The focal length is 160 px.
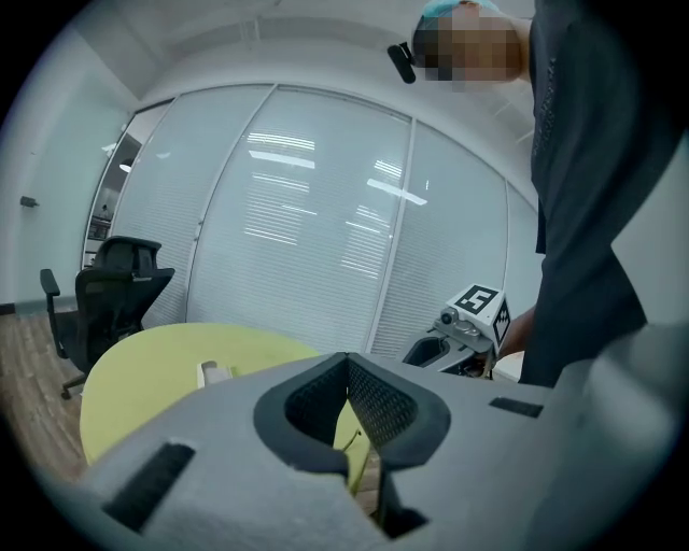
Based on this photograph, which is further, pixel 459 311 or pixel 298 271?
pixel 298 271

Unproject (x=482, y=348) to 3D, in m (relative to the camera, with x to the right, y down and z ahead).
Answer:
(0.174, 0.093, 0.154)

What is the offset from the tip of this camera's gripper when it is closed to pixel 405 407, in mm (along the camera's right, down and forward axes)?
(17, 1, -57)

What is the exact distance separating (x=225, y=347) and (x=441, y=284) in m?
1.153

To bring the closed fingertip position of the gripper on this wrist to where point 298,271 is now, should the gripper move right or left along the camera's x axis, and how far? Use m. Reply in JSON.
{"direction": "left", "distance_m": 0.236}

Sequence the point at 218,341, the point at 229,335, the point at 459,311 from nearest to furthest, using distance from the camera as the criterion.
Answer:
the point at 459,311, the point at 218,341, the point at 229,335

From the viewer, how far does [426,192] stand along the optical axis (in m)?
0.917

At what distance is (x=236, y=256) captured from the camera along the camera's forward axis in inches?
30.29

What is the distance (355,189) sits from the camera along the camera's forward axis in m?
0.854

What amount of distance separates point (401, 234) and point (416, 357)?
0.791 meters

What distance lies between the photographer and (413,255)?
0.894 metres

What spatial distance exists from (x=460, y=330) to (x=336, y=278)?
0.679m

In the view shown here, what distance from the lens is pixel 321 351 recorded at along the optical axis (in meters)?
0.824

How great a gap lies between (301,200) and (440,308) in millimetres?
1041

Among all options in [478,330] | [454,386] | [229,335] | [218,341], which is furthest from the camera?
[229,335]

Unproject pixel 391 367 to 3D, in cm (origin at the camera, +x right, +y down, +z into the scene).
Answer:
(2.7, 5.3, 8.2)

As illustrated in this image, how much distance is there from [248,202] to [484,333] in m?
1.044

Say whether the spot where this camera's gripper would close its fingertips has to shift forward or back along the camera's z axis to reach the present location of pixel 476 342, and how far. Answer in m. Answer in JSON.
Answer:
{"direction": "forward", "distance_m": 0.055}

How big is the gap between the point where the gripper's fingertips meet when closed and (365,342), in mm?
824

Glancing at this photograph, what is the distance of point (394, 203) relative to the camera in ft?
2.901

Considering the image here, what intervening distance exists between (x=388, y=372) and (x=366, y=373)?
0.012 m

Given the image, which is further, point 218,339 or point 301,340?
point 301,340

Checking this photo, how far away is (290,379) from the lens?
0.069 meters

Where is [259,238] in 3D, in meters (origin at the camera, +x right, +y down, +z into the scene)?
(-0.436, -0.185, 0.787)

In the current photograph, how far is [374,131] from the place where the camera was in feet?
2.874

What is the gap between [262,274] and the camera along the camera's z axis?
31.06 inches

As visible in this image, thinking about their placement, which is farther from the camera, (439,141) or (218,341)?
(439,141)
